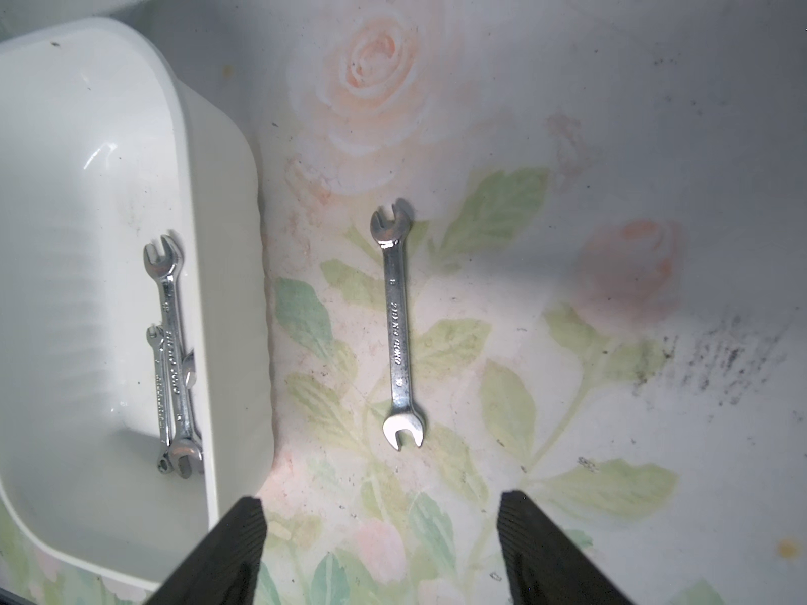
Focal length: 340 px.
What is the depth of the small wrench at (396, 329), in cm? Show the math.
Actual size: about 10.5 cm
Endpoints: (390, 221), (403, 429)
Size in the image = sqrt((403 - 390)^2 + (429 - 221)^2) = 208 px
Distance = focal length * actual size / size in the image = 340 * 10.5 / 208 = 17.2 cm
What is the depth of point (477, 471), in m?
0.181
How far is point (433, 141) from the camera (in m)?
0.168
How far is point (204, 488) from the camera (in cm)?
22.8
